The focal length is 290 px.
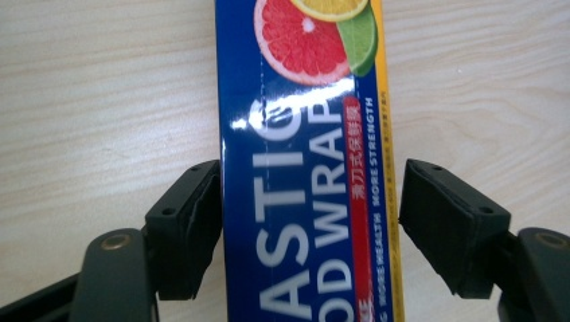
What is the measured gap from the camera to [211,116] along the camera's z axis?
130 millimetres

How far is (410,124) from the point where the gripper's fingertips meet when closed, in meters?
0.071

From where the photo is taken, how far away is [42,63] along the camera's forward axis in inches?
4.59

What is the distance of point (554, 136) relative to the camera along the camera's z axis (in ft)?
0.562

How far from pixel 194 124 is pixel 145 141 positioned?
21mm

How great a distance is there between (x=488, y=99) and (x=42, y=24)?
21.8cm

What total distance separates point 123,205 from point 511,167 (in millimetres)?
200

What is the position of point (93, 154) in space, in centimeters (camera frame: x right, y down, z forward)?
(-7.9, -0.3, 11.9)

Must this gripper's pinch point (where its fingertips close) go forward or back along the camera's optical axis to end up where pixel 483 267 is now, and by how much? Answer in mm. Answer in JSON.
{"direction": "back", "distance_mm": 44}

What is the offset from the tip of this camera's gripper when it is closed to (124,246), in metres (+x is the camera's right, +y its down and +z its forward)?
(-0.044, 0.011, -0.051)

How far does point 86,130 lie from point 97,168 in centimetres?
1.6

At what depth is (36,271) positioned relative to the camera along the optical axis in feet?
0.368

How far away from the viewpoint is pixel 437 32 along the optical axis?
157mm

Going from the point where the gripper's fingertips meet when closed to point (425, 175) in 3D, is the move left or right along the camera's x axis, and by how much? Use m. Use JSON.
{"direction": "right", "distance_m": 0.032}

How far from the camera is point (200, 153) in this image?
128 mm

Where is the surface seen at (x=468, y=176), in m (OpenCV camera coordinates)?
(0.099, 0.008, 0.157)

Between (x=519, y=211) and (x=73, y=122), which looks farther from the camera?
(x=519, y=211)

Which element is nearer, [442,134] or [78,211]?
[78,211]

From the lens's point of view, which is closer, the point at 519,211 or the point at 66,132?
the point at 66,132

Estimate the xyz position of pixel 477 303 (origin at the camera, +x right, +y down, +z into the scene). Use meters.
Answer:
(0.102, 0.076, 0.153)

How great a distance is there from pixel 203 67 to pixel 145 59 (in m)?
0.024

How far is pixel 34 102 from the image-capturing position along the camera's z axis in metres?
0.115

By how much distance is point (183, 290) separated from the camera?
2.78 inches

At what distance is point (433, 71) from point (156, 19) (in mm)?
139

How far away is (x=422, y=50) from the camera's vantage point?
154 millimetres
